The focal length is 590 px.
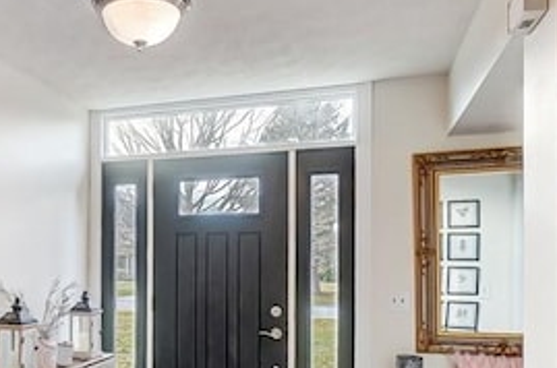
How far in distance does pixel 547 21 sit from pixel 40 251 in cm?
291

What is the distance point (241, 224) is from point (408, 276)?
44.8 inches

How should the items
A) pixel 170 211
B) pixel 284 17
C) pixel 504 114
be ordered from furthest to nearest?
pixel 170 211, pixel 504 114, pixel 284 17

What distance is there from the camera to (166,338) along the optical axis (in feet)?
13.7

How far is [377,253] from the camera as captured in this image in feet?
13.1

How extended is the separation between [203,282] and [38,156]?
1.47 metres

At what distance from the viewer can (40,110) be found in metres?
3.67

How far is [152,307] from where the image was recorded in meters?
4.22

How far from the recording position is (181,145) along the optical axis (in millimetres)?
4387

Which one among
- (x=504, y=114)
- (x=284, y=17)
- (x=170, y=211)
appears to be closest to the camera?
(x=284, y=17)

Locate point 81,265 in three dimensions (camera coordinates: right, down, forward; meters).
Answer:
(-1.47, 0.60, 4.17)

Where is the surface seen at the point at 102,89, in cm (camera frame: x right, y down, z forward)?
(-121, -65, 398)

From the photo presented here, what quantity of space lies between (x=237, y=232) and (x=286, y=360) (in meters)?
0.96

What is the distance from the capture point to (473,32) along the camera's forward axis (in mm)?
3169

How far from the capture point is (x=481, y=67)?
2.92m

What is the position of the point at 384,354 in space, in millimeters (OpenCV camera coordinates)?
(648, 1107, 3893)

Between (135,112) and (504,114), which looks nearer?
(504,114)

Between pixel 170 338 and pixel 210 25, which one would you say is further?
pixel 170 338

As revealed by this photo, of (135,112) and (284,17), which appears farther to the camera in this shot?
(135,112)

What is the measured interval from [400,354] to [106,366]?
75.4 inches

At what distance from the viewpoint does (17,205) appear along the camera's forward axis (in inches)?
131

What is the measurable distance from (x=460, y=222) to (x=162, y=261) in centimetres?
197

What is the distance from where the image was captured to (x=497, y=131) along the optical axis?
13.0ft
